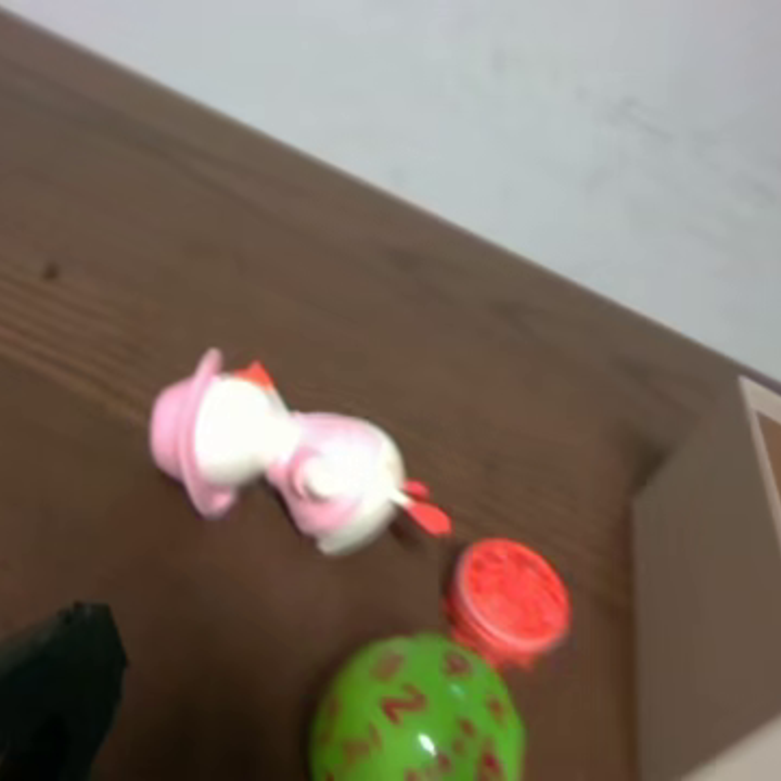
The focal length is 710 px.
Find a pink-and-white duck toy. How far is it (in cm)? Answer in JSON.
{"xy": [228, 437], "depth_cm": 27.5}
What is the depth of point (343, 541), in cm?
29.3
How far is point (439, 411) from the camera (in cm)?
41.0
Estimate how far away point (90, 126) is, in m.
0.479
